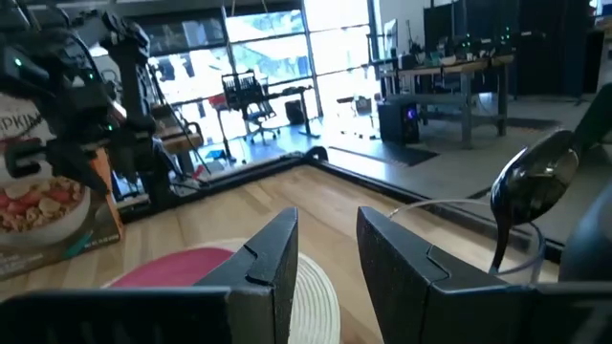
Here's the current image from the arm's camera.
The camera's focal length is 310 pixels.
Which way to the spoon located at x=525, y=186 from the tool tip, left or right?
right
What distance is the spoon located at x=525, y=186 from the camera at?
approx. 18.6 centimeters
